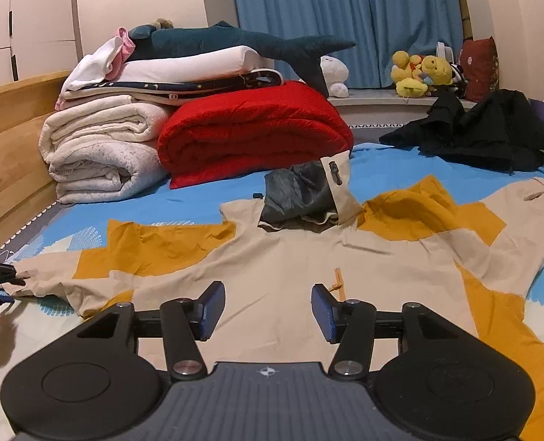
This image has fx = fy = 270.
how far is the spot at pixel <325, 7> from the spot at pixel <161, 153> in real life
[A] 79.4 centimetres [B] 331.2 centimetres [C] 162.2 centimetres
C
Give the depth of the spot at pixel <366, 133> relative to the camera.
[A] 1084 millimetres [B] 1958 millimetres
A
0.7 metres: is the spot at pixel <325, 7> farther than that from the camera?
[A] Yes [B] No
A
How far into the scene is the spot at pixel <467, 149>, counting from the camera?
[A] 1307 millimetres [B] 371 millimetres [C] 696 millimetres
C
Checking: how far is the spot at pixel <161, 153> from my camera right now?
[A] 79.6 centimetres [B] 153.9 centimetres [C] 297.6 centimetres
A
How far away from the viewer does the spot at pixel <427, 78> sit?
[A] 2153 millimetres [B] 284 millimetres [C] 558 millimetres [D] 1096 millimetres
D
